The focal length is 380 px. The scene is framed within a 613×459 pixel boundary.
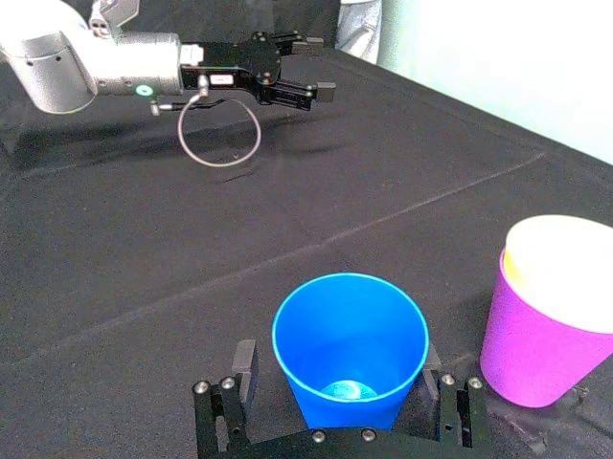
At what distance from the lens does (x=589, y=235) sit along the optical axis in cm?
17.8

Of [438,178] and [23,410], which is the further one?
[438,178]

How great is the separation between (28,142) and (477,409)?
58.6 cm

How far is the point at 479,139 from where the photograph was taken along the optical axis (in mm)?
465

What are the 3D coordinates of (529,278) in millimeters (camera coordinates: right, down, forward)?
(95, 19, 163)

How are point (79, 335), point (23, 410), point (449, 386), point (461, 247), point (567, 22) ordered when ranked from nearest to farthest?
point (449, 386) → point (23, 410) → point (79, 335) → point (461, 247) → point (567, 22)

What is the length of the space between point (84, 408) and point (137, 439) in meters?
0.040

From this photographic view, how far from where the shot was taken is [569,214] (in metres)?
0.342

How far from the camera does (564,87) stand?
0.675 metres

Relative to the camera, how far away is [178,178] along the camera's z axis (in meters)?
0.412

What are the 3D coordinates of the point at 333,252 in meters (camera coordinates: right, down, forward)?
(0.019, 0.014, 0.313)

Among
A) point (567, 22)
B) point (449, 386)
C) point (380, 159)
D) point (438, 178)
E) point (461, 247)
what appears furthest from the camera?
point (567, 22)

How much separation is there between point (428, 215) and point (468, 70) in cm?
66.8

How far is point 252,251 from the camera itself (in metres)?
0.317

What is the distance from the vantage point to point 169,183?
1.331ft

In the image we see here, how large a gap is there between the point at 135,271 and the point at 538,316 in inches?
10.93

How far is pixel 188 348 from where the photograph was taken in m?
0.246

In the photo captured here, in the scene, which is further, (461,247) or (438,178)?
(438,178)

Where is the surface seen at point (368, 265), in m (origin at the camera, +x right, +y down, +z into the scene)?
(0.046, 0.024, 0.301)

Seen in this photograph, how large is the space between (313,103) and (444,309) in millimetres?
404

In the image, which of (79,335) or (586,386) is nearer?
(586,386)

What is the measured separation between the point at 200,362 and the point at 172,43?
0.286 metres

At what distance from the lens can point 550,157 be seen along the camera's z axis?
0.424 metres
